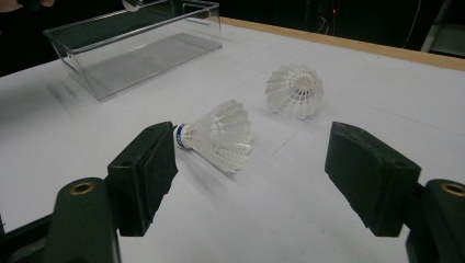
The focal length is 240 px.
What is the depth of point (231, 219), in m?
0.187
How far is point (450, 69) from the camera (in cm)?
32.8
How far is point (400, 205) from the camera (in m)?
0.069
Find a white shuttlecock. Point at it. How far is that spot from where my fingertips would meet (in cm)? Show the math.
Where the fingertips would meet: pixel (249, 139), depth ≈ 11.0 cm
White shuttlecock: pixel (219, 150), depth ≈ 24.4 cm
Forward = object depth - fingertip depth = 24.4 - 11.0 = 13.4 cm
Right of the fingertips ≈ -1.9 cm
Down from the fingertips ≈ 1.6 cm
Distance = sqrt(forward^2 + right^2 + down^2) = sqrt(13.4^2 + (-1.9)^2 + 1.6^2) = 13.6 cm
